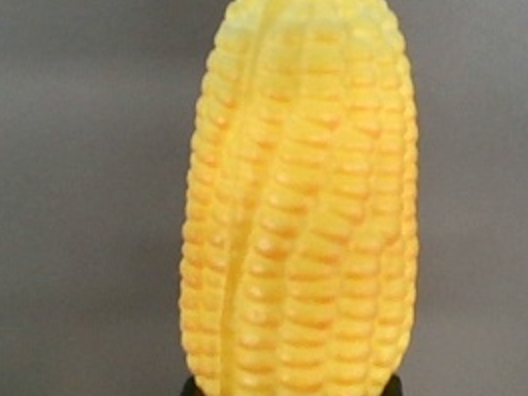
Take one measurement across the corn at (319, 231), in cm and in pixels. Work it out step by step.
Real span: about 4.5 cm
Edges: (184, 224), (416, 236)
Apparent span = sqrt((416 - 184)^2 + (236 - 224)^2) = 232 px
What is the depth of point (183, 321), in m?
0.15
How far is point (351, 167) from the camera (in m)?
0.14
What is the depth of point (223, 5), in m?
0.22
